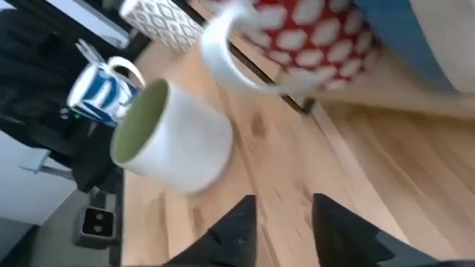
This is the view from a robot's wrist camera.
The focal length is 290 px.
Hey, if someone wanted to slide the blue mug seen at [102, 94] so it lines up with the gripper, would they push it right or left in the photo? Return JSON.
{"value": "right"}
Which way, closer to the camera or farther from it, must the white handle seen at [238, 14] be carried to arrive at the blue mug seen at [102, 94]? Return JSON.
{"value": "farther"}
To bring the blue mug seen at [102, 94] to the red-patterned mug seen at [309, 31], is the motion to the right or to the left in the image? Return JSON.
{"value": "right"}
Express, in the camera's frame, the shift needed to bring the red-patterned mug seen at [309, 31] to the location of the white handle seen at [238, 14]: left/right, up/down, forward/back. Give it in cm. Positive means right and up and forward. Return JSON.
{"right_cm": -3.5, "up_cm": 0.2, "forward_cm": -1.4}
